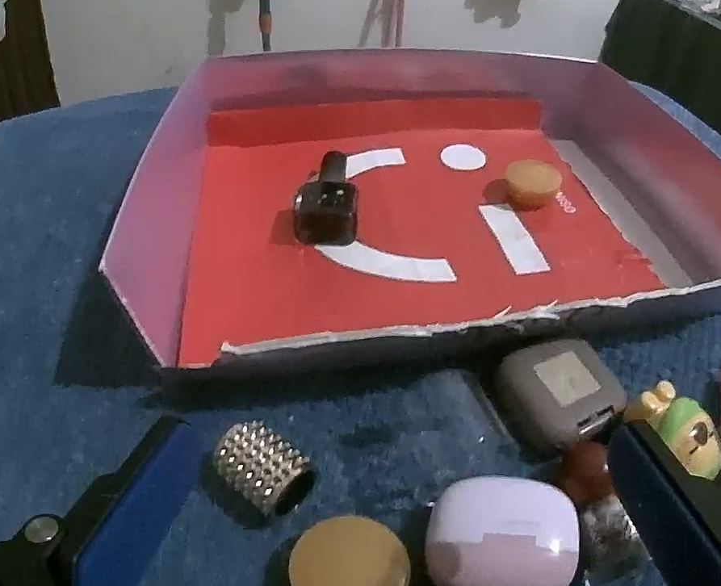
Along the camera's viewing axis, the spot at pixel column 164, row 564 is 14.9 cm out.
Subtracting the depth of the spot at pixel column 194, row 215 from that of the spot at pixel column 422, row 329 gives -10.3 cm.
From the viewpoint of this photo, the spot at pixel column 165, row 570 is 14.7 cm away.
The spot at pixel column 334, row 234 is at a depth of 26.5 cm.
